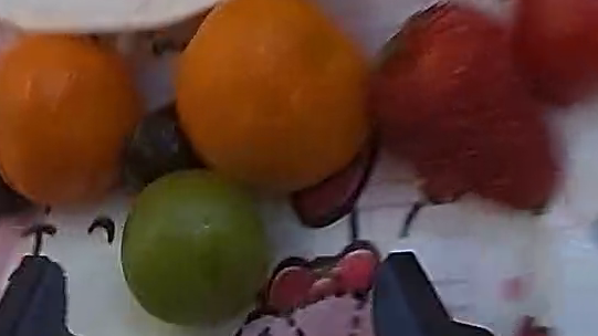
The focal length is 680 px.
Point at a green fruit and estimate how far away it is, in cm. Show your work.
Pixel: (193, 231)
Edges: (195, 170), (195, 324)
Apparent size = 324 - 170 = 154 px
Physical size ~ 3.2 cm
Distance from the camera = focal length * physical size / apparent size = 680 * 3.2 / 154 = 14.1 cm
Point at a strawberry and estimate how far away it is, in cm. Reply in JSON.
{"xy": [452, 106], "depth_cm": 12.3}
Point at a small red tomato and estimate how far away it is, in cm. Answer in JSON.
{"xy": [587, 7], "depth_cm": 11.9}
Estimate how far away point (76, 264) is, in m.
0.166
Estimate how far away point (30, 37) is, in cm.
16.8
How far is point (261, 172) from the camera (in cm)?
13.9
